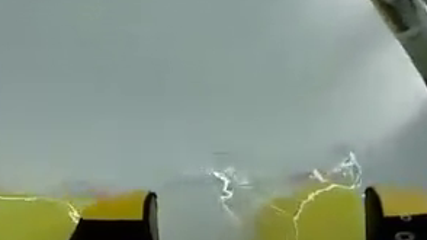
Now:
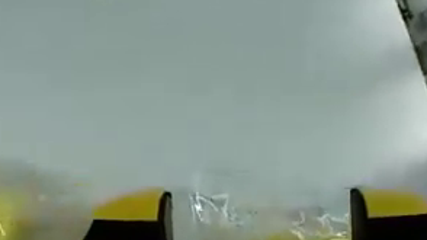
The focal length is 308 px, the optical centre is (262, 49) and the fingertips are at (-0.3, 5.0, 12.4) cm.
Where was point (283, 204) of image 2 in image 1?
[290, 170]
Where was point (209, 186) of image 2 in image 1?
[222, 165]
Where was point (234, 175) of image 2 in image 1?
[236, 154]
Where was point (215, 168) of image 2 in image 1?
[219, 150]
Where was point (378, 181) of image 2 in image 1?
[368, 137]
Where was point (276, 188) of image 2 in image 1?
[277, 158]
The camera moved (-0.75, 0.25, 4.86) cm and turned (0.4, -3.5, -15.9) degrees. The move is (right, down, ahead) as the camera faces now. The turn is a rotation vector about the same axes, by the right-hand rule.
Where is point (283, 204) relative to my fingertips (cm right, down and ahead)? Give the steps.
Same point in image 1: (290, 170)
Lens distortion: too large to triangulate
Depth ≈ 17.3 cm
Right of the camera ≈ 1.3 cm
Down from the camera ≈ 9.6 cm
Offset = (right, down, depth) - fingertips = (1.3, 9.6, 17.3) - (-0.3, 5.0, 12.4) = (1.6, 4.6, 4.9) cm
Between the fingers? no
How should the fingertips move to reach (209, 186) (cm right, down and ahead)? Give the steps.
Same point in image 1: (222, 165)
Lens distortion: too large to triangulate
Depth ≈ 14.3 cm
Right of the camera ≈ -2.7 cm
Down from the camera ≈ 6.9 cm
Offset = (right, down, depth) - fingertips = (-2.7, 6.9, 14.3) - (-0.3, 5.0, 12.4) = (-2.4, 1.9, 1.9) cm
Between the fingers? no
